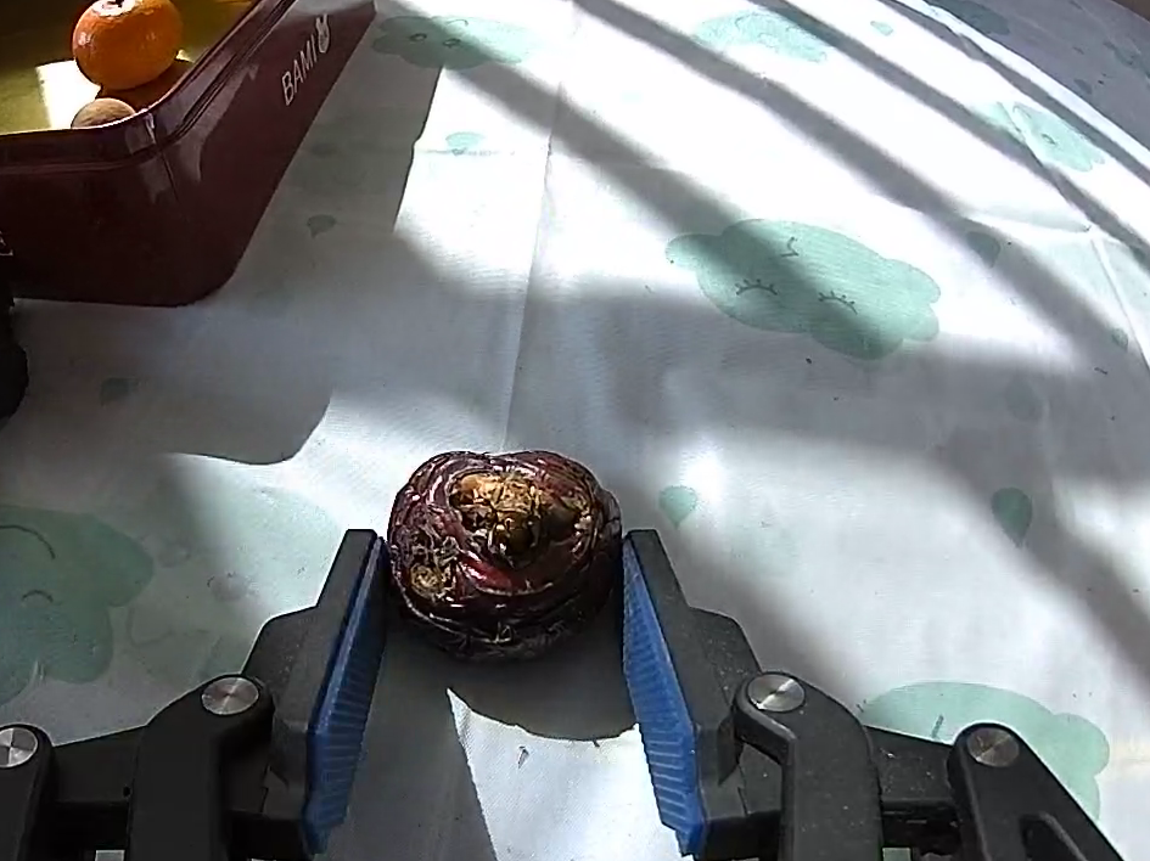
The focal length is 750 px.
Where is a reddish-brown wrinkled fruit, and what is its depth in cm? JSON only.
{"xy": [501, 545], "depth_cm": 10.4}
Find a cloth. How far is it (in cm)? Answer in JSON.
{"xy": [975, 364], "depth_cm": 15.6}
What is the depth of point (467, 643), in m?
0.107
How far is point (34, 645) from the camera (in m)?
0.114
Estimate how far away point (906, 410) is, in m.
0.148
